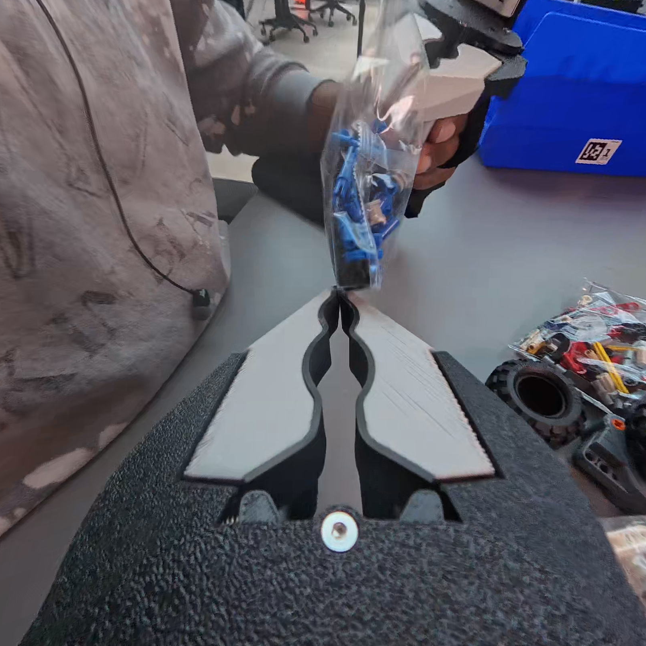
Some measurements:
Relative to the surface at (417, 376), how far back does the surface at (242, 84) sit? (Unit: mm)

258 mm

What distance is the surface at (537, 301) from the camera at? (Unit: mm)

266 mm

How far back from the lens is the surface at (611, 406)? (Unit: mm)

190 mm

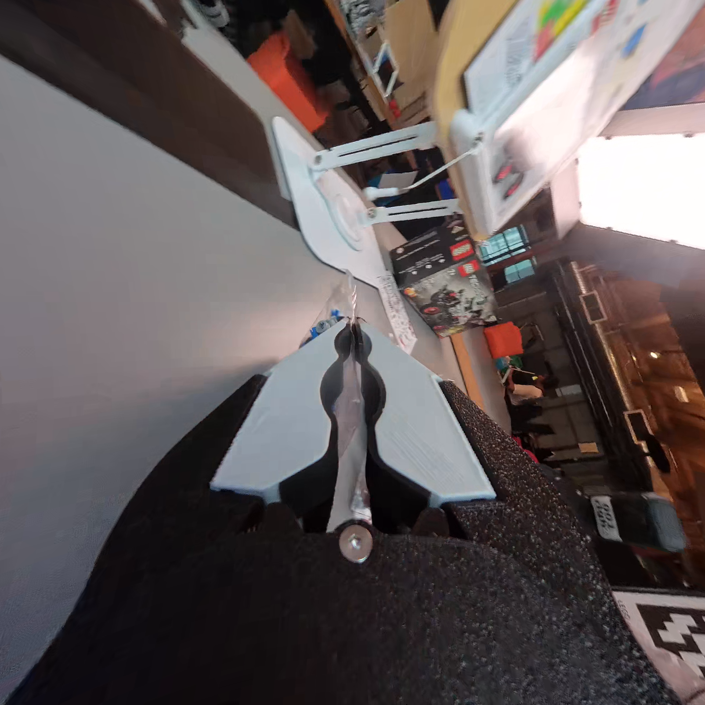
Relative to the surface at (83, 116), how far back does the surface at (644, 543) sit? (Unit: mm)

127 mm

What distance is the surface at (421, 162) from the camera at? (Unit: mm)

2936 mm

How far back from the lens is the surface at (448, 329)? (Unit: mm)

680 mm

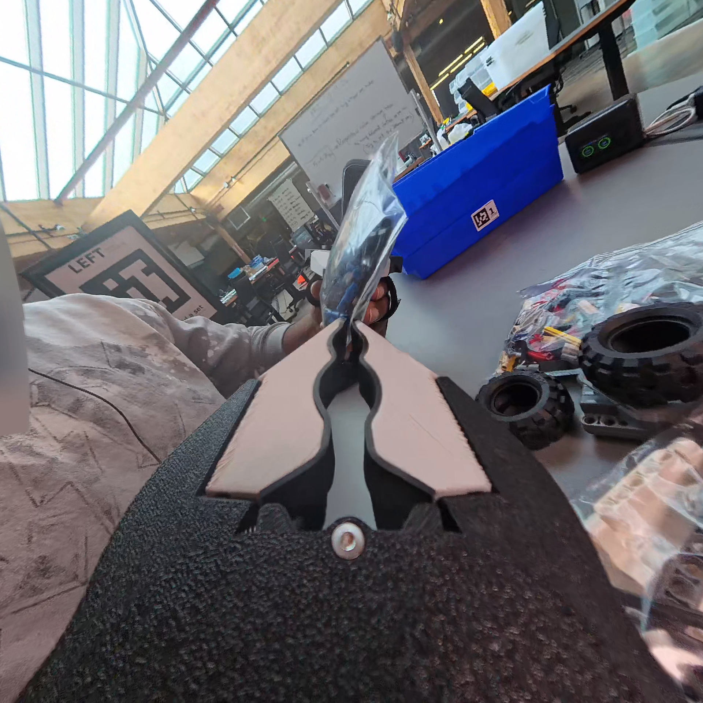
Relative to the surface at (525, 336), how far back does the surface at (40, 148) sit? (Unit: mm)

4182 mm

What distance is the surface at (246, 310) from the camera at? (Unit: mm)

3600 mm

How far back from the lens is the surface at (362, 126)? (Unit: mm)

2104 mm

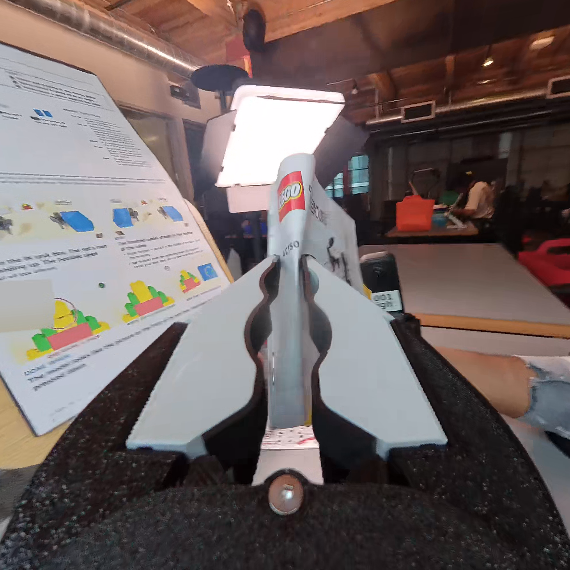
Relative to the surface at (154, 204), how far back does the surface at (560, 172) sit? (Unit: mm)

4399 mm

What distance is the surface at (452, 328) from the camera at? (Unit: mm)

750 mm

How far back from the lens is the surface at (365, 19)? (Unit: mm)

3491 mm

